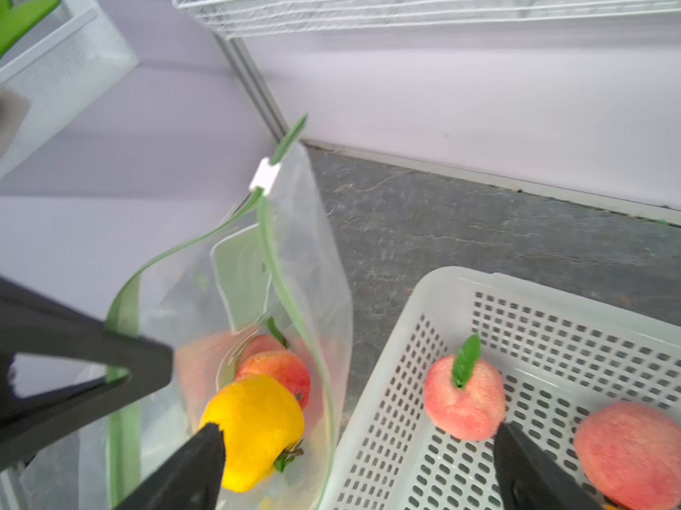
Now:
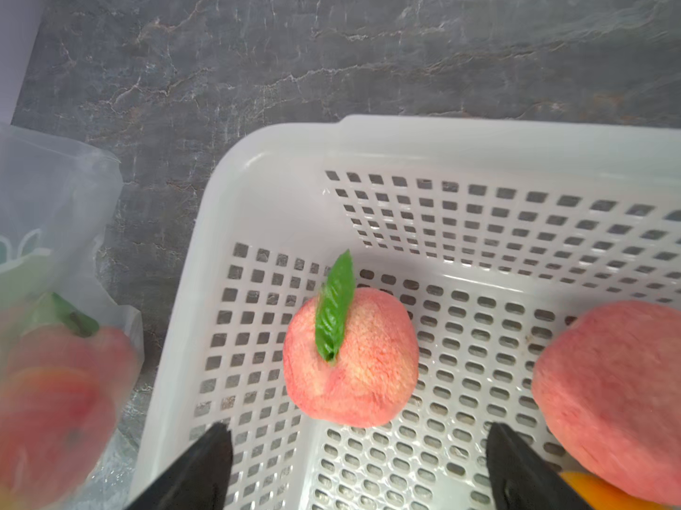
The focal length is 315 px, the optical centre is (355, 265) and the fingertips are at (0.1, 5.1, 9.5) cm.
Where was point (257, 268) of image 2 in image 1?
[424, 330]
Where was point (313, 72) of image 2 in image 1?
[446, 237]
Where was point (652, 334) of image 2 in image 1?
[641, 415]
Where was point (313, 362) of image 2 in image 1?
[449, 386]
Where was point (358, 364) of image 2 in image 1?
[477, 391]
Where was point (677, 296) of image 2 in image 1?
[660, 408]
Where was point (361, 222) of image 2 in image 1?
[478, 323]
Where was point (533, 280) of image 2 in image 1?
[576, 385]
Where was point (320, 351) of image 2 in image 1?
[454, 382]
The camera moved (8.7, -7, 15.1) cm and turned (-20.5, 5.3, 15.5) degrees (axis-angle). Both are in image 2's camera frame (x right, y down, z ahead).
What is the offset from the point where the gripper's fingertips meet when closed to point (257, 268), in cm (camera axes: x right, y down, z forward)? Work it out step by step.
Match in image 1: (424, 330)
Lens distortion: small
With the camera's turn undone = (424, 330) rotated by (20.5, -5.3, -15.5) degrees = (393, 201)
Shift in x = 393 − 257 = 136 px
Pixels from centre = 393 − 355 = 38 px
Depth = (focal length × move right − pixels from centre × move ahead) / shift = (315 × 8.7 − 38 × 15.1) / 136 = (2740.5 − 573.8) / 136 = 2166.7 / 136 = 15.9 cm
Right of the camera = (x − centre x) × depth / focal length = (257 − 355) × 15.9 / 315 = -4.9 cm
Down from the camera = (y − centre y) × depth / focal length = (268 − 265) × 15.9 / 315 = 0.2 cm
Offset = (right, down, depth) − fingertips = (-4.9, 0.2, 15.9) − (0.1, 5.1, 9.5) = (-5.0, -4.9, 6.4) cm
Would the fingertips close on that exact spot? no
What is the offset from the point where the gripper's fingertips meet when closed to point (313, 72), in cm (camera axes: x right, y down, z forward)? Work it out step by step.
Match in image 1: (446, 237)
Lens distortion: small
With the camera's turn undone = (446, 237) rotated by (20.5, -5.3, -15.5) degrees = (396, 95)
Shift in x = 396 − 313 = 83 px
Pixels from centre = 396 − 355 = 41 px
Depth = (focal length × move right − pixels from centre × move ahead) / shift = (315 × 8.7 − 41 × 15.1) / 83 = (2740.5 − 619.1) / 83 = 2121.4 / 83 = 25.6 cm
Right of the camera ≈ -3.5 cm
Down from the camera ≈ -14.7 cm
Offset = (right, down, depth) − fingertips = (-3.5, -14.7, 25.6) − (0.1, 5.1, 9.5) = (-3.6, -19.8, 16.1) cm
Would the fingertips close on that exact spot? no
